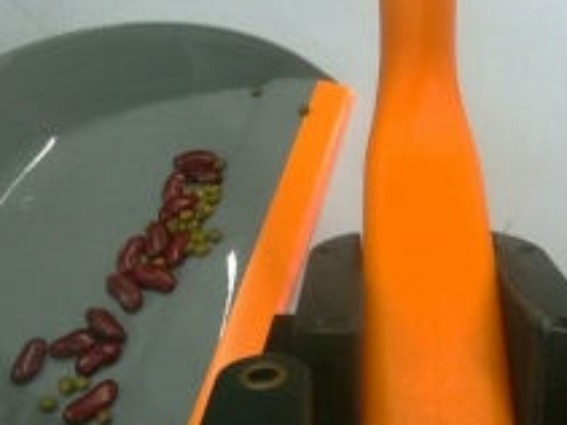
So how far is point column 154, row 402 from the orange brush handle at column 425, row 251? Answer in a sentence.
As the crow flies, point column 154, row 402 to the orange brush handle at column 425, row 251 is 13.2 cm.
So how far is point column 506, row 305 from point column 495, row 337? Answer in a sentence.
As the crow flies, point column 506, row 305 to point column 495, row 337 is 0.5 cm.
So how far is point column 4, row 127 from point column 455, row 270? Answer in a sentence.
As the crow flies, point column 4, row 127 to point column 455, row 270 is 22.7 cm.
